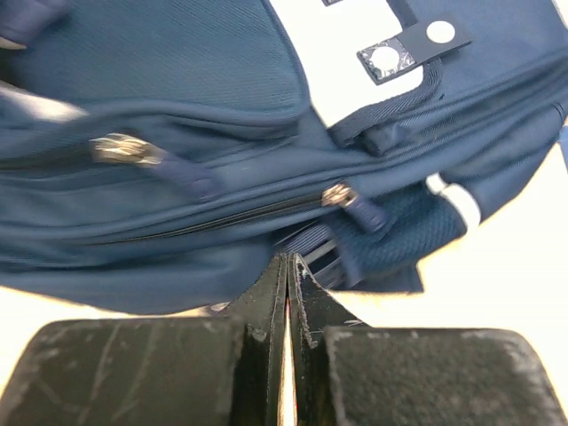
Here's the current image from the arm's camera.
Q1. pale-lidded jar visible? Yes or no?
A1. no

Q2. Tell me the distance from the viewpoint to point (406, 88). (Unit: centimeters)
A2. 18.9 cm

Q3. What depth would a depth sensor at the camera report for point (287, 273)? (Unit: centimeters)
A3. 11.5 cm

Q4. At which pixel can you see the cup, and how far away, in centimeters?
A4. not found

